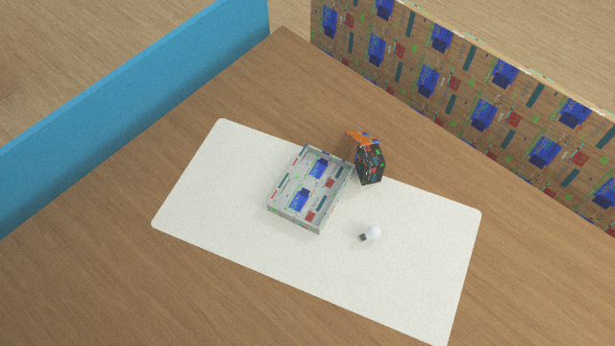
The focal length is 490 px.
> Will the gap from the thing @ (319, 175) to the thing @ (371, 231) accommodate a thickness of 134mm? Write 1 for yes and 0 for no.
0
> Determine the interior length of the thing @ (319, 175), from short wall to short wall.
181mm
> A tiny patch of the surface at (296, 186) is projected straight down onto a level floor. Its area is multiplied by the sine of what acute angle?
90°
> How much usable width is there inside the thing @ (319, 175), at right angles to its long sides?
125mm
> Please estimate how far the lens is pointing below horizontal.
59°
